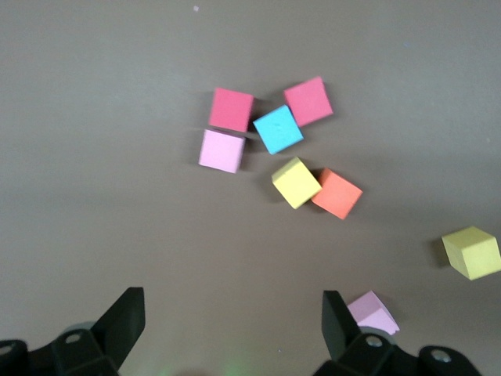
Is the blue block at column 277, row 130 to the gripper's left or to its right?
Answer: It's right for the blue block at column 277, row 130.
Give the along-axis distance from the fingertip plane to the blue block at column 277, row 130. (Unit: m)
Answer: Close to 0.336 m.
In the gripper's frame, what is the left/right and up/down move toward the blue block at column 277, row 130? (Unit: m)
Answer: Move 0.049 m to the right and 0.131 m up.
